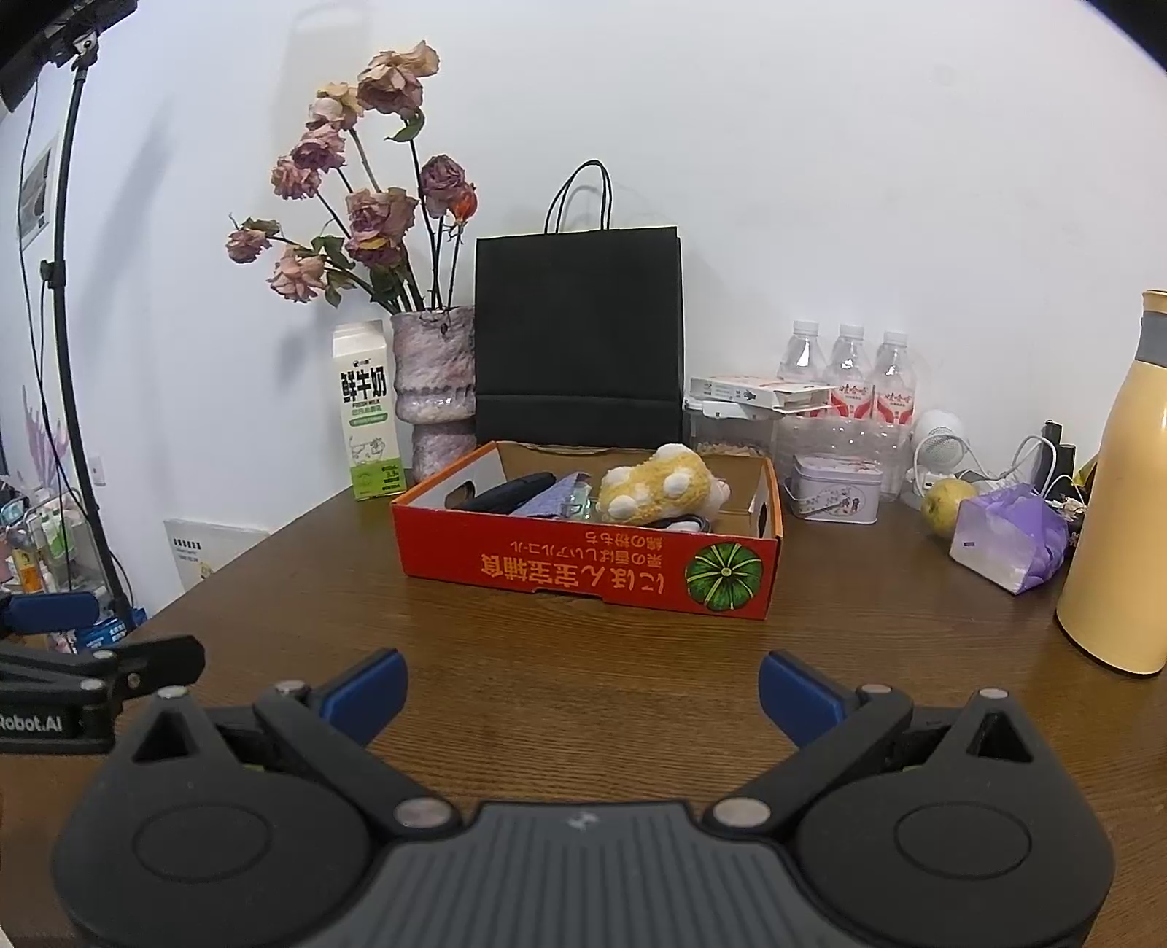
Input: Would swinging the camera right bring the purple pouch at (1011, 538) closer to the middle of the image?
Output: yes
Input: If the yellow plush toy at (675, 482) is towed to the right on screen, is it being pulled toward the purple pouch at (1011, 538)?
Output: yes
